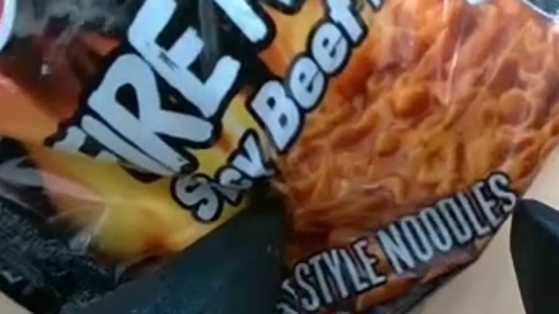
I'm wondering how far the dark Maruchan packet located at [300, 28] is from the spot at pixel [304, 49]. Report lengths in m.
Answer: 0.003
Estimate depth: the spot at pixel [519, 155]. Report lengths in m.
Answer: 0.097
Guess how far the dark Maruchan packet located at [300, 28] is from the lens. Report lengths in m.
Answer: 0.087
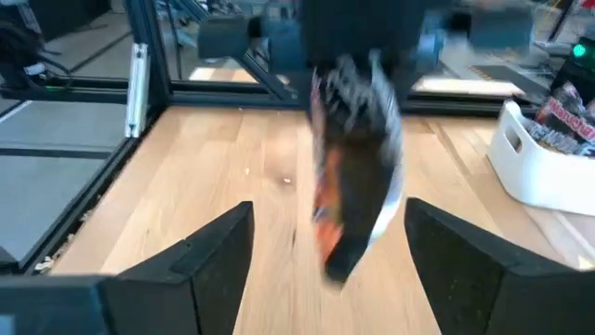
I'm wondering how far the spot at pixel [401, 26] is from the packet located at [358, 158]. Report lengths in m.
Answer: 0.060
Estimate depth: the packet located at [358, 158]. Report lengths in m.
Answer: 0.147
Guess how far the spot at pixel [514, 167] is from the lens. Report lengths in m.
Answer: 0.394
